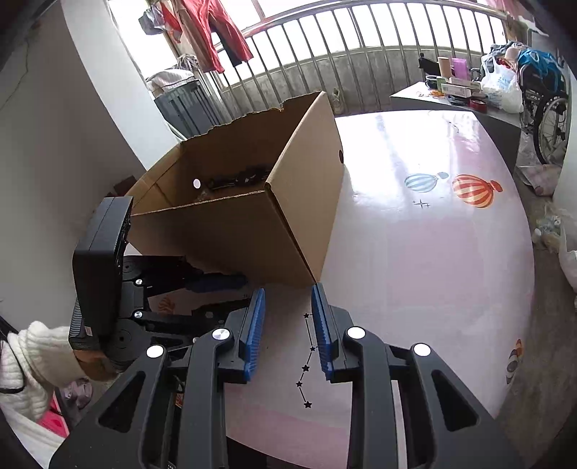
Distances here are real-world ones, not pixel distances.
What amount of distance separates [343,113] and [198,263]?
6.334 ft

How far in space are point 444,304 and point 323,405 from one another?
0.393ft

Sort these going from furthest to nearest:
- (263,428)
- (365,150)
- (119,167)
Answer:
(119,167) > (365,150) > (263,428)

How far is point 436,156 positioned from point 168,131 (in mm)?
1253

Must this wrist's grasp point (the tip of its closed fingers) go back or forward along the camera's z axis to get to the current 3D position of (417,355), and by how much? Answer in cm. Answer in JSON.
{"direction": "back", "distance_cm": 7.1}

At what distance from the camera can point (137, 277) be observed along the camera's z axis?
0.563 feet

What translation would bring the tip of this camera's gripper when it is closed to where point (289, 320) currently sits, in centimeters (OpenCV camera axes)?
(0.2, 3.4, 5.3)

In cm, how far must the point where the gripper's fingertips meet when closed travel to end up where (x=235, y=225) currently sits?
6.1

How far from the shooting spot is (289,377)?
148 mm

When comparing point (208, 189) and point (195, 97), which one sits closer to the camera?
point (208, 189)

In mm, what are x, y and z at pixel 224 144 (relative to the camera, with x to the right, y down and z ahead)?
(-104, -160, 345)

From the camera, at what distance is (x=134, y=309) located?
0.463 ft

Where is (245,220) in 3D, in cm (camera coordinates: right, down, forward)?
(-2.6, -1.2, 14.3)

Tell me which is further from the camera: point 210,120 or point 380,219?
point 210,120

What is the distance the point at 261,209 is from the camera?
130 mm

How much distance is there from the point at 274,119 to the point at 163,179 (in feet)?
0.711

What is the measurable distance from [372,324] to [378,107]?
194.8 centimetres

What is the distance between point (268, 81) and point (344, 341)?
7.030ft

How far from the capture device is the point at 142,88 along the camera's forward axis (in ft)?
2.589

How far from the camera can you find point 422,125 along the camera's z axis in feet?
1.055

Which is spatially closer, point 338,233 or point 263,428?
point 263,428

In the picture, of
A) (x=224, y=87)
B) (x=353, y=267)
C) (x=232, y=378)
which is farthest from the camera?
(x=224, y=87)

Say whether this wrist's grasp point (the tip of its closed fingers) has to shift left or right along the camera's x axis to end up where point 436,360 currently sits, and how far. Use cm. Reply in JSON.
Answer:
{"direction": "right", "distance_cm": 5.0}

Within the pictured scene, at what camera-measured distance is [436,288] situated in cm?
14.9

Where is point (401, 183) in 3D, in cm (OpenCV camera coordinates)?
(14.1, -6.7, 24.1)

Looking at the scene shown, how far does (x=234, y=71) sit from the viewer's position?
161.2cm

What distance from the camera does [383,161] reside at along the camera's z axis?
0.281 m
